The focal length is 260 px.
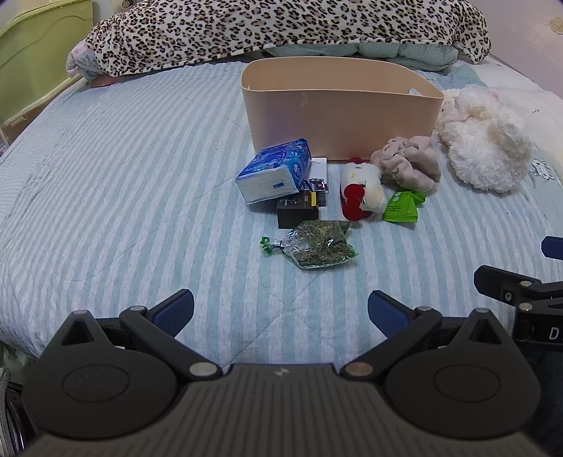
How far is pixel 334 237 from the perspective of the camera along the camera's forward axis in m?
0.255

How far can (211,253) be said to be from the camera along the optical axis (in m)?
0.276

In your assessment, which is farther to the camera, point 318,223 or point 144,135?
point 144,135

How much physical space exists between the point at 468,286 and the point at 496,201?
0.184m

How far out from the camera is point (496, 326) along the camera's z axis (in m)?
0.067

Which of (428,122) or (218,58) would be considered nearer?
(428,122)

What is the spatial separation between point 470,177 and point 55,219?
0.647 m

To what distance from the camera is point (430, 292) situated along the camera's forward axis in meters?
0.243

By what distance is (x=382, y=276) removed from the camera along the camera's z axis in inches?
10.11

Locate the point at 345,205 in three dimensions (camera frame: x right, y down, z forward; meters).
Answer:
(0.069, -0.025, 0.278)

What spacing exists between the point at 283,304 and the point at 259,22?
76.0 cm

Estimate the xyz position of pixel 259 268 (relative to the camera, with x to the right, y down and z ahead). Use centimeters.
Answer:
(-2.2, 4.0, 26.3)

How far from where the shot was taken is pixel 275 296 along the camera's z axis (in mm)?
247

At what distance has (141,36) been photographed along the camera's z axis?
60.1cm

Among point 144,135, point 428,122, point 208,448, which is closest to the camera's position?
point 208,448

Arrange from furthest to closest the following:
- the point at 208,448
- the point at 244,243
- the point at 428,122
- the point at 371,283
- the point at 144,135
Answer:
1. the point at 144,135
2. the point at 428,122
3. the point at 244,243
4. the point at 371,283
5. the point at 208,448

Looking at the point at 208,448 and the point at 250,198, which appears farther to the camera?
the point at 250,198

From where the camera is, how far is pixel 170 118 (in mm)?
467

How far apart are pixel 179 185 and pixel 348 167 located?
22.7 centimetres

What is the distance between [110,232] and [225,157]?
0.199 metres

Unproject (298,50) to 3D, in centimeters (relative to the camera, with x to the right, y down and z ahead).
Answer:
(5.3, -54.6, 67.9)

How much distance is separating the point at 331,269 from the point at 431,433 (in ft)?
0.753

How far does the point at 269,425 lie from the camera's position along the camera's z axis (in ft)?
0.139
